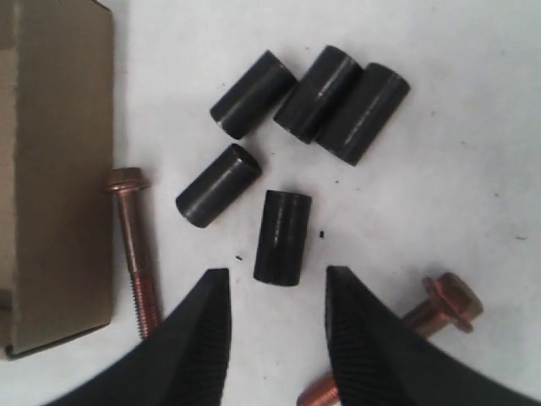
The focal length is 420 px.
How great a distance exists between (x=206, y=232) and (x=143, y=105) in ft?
0.218

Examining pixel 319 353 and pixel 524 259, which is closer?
pixel 524 259

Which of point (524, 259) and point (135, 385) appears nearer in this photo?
point (135, 385)

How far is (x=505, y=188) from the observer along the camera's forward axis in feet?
0.461

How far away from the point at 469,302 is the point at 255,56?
0.399 feet

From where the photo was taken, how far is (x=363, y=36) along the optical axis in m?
0.160

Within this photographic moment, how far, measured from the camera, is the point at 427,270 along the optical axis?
14.7 cm

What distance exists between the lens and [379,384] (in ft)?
0.222

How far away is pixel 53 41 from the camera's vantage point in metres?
0.170

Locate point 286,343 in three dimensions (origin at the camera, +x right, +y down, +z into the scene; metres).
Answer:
(0.006, 0.062, 0.163)

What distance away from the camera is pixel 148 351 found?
7.6cm

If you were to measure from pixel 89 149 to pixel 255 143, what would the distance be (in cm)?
7.4

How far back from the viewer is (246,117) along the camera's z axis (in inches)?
6.20

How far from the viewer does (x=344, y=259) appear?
0.157 m

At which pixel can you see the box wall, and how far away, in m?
(66, 186), 0.171 m

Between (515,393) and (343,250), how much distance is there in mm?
98

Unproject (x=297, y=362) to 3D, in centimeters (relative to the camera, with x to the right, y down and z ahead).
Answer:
(1.0, 6.8, 16.1)

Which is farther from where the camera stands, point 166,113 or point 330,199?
point 166,113
